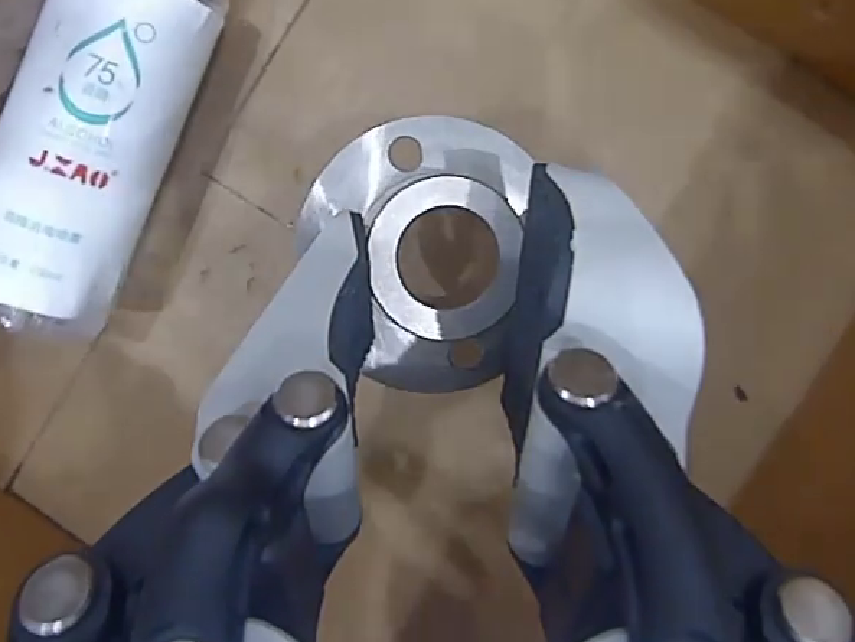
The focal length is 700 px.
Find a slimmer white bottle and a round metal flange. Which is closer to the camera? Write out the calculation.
Slimmer white bottle: pixel (134, 13), depth ≈ 15.8 cm
Round metal flange: pixel (410, 351), depth ≈ 13.6 cm
Depths: 13.6 < 15.8
Answer: round metal flange
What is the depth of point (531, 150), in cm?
19.0
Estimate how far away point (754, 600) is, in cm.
6.9
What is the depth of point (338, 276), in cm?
11.1
